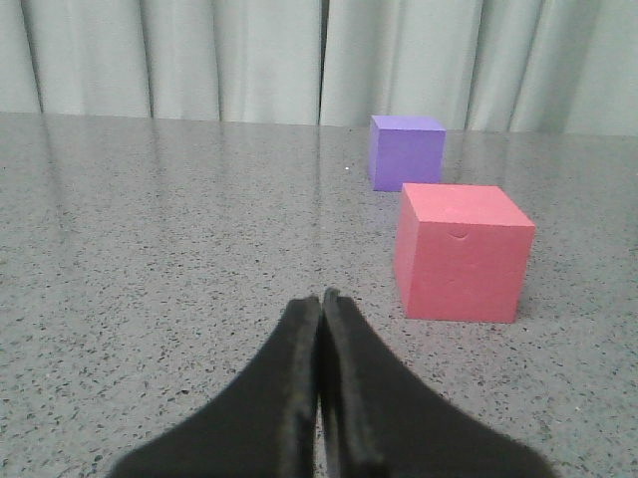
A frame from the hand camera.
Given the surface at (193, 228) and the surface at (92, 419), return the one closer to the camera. the surface at (92, 419)
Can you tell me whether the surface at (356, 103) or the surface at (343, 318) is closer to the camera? the surface at (343, 318)
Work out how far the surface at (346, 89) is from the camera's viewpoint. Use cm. 68.8cm
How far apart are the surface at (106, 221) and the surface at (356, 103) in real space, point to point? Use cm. 42.7cm
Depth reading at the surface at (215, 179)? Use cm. 47.3cm
